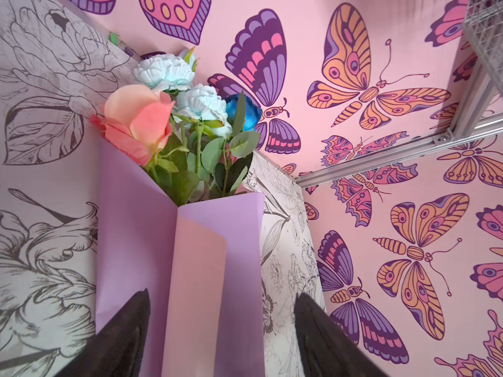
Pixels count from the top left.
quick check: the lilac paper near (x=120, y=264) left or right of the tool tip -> Left, as far as I can tell.
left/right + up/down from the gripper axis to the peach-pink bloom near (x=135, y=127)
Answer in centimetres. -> The gripper should go 7.4 cm left and 4.5 cm up.
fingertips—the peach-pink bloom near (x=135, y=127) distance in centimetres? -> 15.6 cm, roughly.
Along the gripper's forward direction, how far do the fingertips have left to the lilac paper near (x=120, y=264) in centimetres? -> Approx. 6.8 cm.
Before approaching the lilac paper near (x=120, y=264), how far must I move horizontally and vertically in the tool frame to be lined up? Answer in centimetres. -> Aligning the claw with the lilac paper near (x=120, y=264) in the gripper's frame takes 8.1 cm left and 4.6 cm down.
